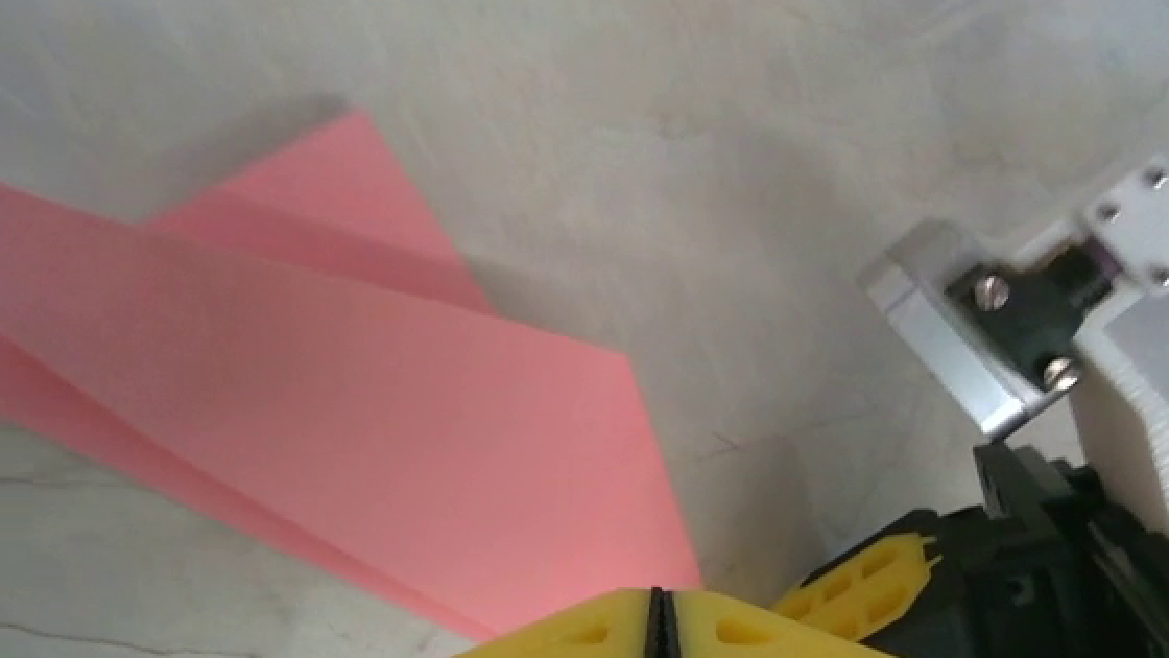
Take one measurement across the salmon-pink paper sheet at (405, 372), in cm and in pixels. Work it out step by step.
Real size: about 13.3 cm
Opposite edges: (53, 202), (675, 503)
Apparent size = sqrt((675 - 53)^2 + (503 - 202)^2) = 691 px
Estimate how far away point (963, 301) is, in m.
0.154
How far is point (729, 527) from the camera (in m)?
0.204
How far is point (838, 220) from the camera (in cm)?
24.5
